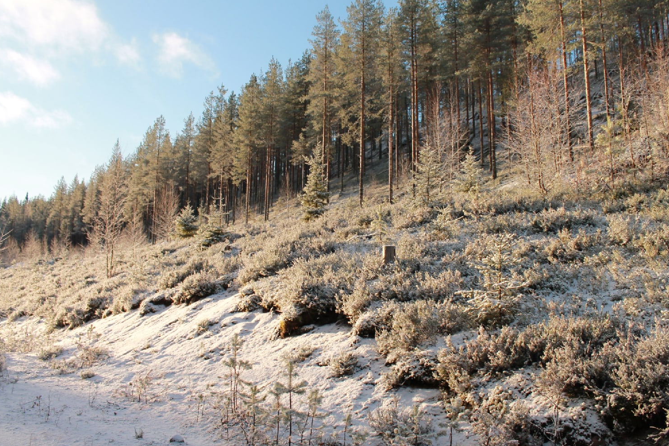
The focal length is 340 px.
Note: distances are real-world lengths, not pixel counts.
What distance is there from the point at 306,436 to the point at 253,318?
170 inches

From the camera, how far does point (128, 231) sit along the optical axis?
30.4 m

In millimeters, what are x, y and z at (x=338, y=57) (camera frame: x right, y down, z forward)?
(305, -13299, 26859)

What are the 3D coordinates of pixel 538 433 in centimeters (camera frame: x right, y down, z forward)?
(224, 230, 370)

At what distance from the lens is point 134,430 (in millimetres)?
4839

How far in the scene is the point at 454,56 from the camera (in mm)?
27187

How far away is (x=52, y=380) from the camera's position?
22.8ft

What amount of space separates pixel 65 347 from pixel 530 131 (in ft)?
61.7

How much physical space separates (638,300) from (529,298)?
1.54 metres

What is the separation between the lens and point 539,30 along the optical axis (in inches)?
796

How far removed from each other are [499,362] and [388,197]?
69.5 feet

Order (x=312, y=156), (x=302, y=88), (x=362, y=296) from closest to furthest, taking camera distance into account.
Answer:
(x=362, y=296), (x=312, y=156), (x=302, y=88)

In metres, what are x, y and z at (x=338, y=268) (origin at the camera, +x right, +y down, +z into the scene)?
(0.10, 1.21, 9.13)

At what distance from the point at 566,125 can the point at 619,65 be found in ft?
38.3

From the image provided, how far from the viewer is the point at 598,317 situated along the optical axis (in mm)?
4884

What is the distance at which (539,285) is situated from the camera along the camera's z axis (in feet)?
22.1

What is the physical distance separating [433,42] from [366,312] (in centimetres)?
2383

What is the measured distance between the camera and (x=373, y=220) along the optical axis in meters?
13.9

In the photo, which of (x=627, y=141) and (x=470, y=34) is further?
(x=470, y=34)

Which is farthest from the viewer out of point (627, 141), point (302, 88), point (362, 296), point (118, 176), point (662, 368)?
point (302, 88)

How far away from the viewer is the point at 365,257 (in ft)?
30.2

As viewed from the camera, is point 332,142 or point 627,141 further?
point 332,142

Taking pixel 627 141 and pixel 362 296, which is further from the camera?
pixel 627 141
